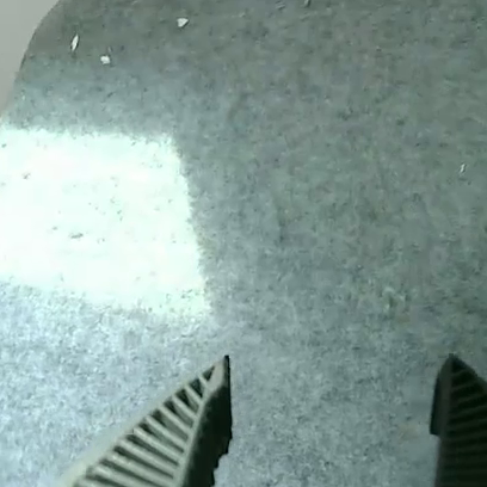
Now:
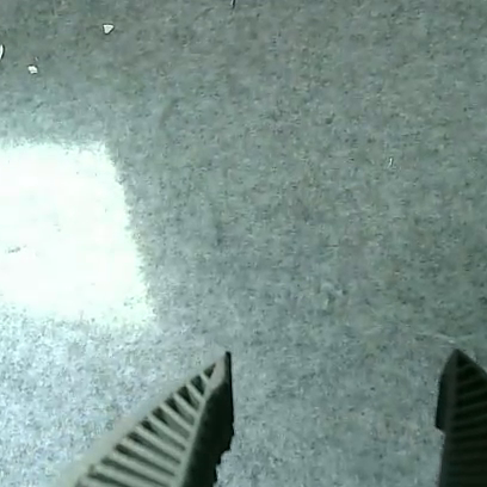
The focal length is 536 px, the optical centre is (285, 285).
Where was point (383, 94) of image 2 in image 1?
[459, 98]
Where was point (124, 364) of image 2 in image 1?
[179, 356]
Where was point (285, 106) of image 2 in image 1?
[356, 106]
